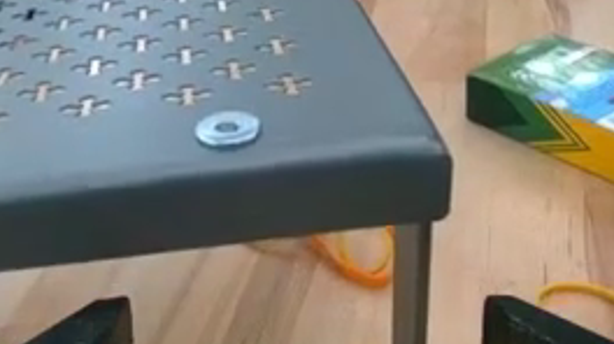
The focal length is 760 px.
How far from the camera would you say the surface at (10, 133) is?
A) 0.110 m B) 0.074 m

A)

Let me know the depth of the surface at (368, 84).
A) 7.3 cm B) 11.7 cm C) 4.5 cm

B)

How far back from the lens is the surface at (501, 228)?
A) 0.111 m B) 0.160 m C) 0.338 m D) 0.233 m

C)

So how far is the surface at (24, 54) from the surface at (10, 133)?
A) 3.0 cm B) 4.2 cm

A)

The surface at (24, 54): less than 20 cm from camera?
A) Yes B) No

A)

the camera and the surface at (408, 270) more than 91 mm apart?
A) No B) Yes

B)

